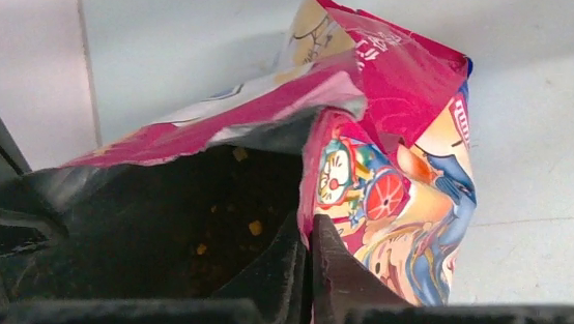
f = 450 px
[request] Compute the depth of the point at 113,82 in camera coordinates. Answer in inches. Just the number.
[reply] 23
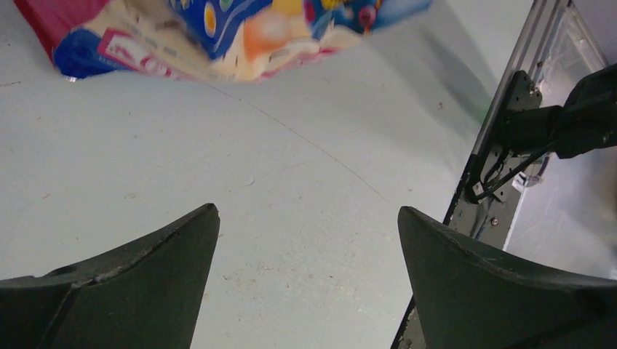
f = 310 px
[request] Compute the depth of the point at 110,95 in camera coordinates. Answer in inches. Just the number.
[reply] 9
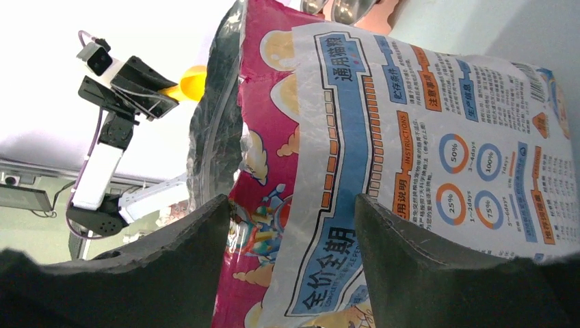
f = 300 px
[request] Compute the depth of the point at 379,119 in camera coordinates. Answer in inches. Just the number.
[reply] 6
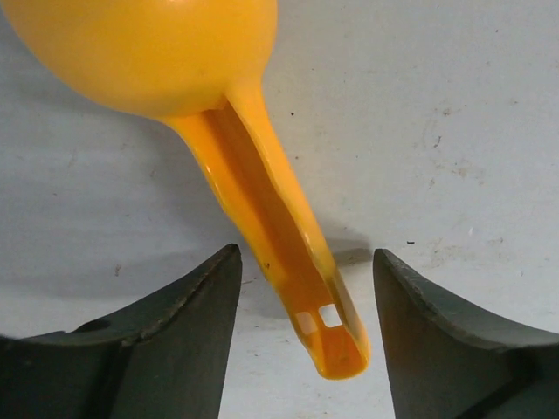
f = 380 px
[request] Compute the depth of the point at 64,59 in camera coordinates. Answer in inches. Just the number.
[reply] 3
